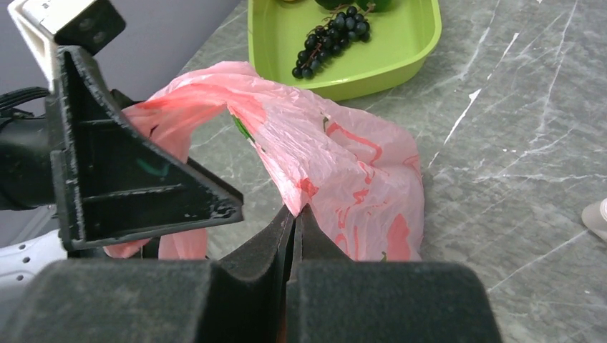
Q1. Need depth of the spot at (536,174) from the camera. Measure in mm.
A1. 385 millimetres.

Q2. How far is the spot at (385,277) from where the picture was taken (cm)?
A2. 3.2 centimetres.

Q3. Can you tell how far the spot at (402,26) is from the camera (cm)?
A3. 51.3 centimetres.

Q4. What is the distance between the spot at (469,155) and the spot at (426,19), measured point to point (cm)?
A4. 21.0 centimetres.

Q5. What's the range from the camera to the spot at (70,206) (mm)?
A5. 149 millimetres.

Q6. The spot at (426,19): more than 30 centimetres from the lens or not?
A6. Yes.

